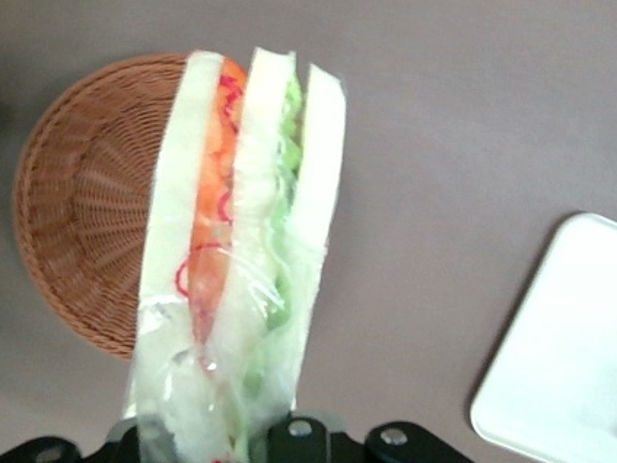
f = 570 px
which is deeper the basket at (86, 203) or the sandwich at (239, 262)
basket
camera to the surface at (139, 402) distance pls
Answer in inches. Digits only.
4.5
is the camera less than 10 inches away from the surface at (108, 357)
nope
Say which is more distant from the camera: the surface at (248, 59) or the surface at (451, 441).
surface at (451, 441)
